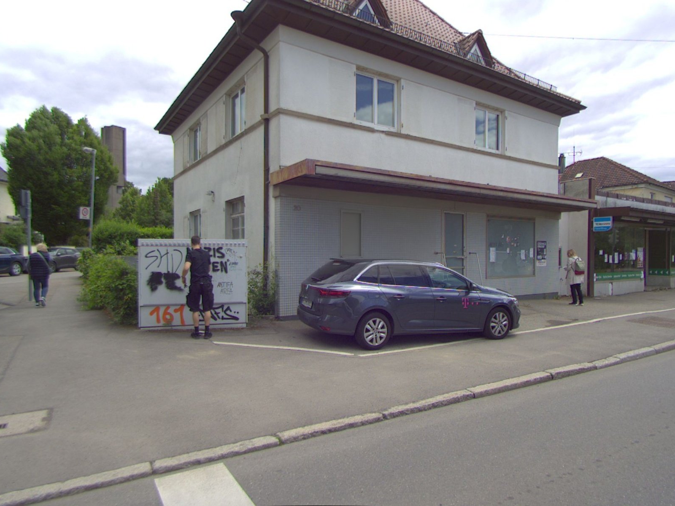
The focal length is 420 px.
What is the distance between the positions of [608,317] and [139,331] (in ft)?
35.5

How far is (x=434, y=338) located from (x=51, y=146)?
107ft

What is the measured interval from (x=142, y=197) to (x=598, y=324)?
5699 centimetres

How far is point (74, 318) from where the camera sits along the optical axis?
28.8 feet

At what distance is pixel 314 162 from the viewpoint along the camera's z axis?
788cm

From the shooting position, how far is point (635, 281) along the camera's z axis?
19270 mm

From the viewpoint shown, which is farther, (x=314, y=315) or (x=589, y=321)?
(x=589, y=321)

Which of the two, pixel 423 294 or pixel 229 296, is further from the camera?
pixel 229 296

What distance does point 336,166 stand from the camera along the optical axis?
319 inches

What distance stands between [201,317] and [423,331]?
394 cm

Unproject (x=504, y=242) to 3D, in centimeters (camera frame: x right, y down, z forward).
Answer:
(532, -32, 1351)

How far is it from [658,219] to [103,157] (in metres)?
35.6

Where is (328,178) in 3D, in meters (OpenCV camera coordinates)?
(-0.19, -1.45, 8.35)

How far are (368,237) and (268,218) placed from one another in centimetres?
261

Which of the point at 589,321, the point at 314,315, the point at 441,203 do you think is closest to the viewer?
the point at 314,315

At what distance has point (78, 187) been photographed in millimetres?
30682

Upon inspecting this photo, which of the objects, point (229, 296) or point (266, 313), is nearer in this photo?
point (229, 296)

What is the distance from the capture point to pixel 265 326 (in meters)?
8.54

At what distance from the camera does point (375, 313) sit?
7058 mm

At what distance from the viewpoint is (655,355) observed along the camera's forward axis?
7410 millimetres

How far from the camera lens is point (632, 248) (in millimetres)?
19102

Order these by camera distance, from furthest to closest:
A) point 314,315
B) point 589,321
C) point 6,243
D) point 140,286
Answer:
1. point 6,243
2. point 589,321
3. point 140,286
4. point 314,315

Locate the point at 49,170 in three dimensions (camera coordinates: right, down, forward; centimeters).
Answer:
(-2052, -569, 2892)
